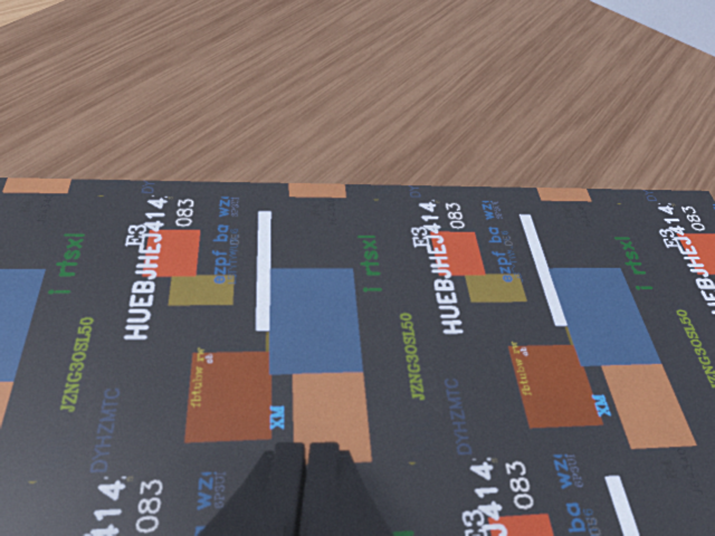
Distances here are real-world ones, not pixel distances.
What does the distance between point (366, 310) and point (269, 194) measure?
0.045 metres

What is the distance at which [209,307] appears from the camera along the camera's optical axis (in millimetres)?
137

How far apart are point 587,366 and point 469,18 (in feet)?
0.636

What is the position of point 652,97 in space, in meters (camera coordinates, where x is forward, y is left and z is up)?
(0.250, -0.128, 0.074)

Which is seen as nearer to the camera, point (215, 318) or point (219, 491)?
point (219, 491)

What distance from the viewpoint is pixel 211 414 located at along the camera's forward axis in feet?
0.400

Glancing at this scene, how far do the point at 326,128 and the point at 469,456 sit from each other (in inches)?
5.30

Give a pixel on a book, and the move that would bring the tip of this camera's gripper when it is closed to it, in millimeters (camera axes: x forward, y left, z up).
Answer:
(360, 346), offset (23, -10, 20)

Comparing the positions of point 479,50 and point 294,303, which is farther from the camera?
point 479,50

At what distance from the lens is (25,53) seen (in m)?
0.221

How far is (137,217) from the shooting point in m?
0.151

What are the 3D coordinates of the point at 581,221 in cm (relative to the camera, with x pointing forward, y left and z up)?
(16.8, -6.5, 1.3)

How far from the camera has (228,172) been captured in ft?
0.643

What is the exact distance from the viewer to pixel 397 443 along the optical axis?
123mm

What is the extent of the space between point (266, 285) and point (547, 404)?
0.072 meters

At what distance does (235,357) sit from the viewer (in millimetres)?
130

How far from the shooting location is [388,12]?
0.267 m

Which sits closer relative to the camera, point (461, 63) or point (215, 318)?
point (215, 318)
